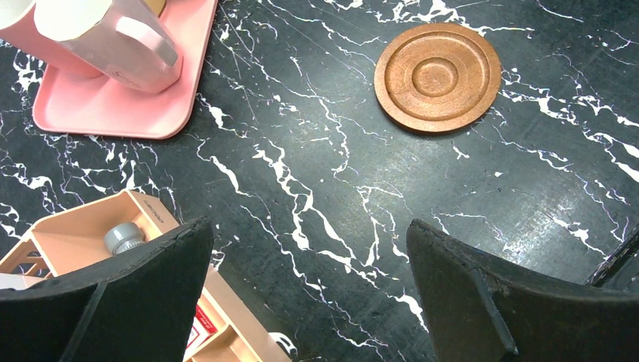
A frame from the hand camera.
Q1. Which horizontal direction in the frame leads the ringed coaster located at (438, 71) to the pink tray located at (83, 105)?
A1. Left

Q2. If we drive the gripper forward 60 cm, do the fingertips go past the point where they'd be even with the pink tray located at (83, 105)?
A2. Yes

